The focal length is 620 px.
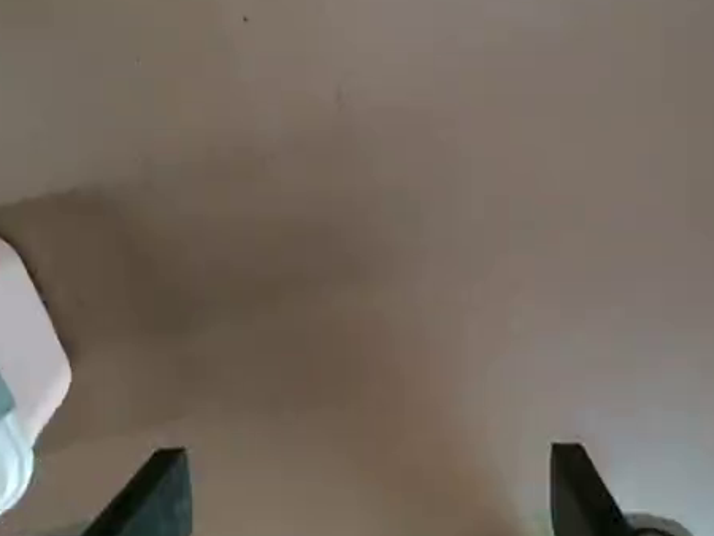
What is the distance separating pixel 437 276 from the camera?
1.965 ft

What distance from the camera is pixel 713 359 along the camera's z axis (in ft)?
2.027

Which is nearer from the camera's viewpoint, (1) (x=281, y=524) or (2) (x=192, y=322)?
(2) (x=192, y=322)

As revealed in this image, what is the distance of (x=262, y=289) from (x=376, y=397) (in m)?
0.165

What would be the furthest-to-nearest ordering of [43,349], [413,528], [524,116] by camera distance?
[413,528] > [43,349] > [524,116]

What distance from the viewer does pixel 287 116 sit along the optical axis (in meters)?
0.551

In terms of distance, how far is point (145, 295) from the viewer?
62.0 centimetres

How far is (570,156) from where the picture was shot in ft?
1.807

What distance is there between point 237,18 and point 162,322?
0.301 metres

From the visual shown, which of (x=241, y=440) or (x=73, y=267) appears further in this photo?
(x=241, y=440)

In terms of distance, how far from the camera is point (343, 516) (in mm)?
706

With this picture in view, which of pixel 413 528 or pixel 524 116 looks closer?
pixel 524 116

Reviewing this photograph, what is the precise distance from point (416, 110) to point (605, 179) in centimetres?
19.0

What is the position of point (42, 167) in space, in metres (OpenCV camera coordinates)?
(-0.286, -0.093, 0.579)

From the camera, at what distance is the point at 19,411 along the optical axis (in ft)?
1.709

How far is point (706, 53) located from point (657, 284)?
0.224 meters

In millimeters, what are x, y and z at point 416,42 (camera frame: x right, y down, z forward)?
(52, -197, 522)

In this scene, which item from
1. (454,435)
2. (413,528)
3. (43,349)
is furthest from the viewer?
(413,528)

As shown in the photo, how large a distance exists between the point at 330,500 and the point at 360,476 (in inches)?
1.81

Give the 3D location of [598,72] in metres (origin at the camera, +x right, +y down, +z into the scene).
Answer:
(0.216, -0.175, 0.523)

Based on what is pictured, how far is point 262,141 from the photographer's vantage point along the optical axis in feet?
1.839

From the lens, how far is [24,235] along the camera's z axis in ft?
1.978

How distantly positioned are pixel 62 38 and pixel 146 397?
354 millimetres
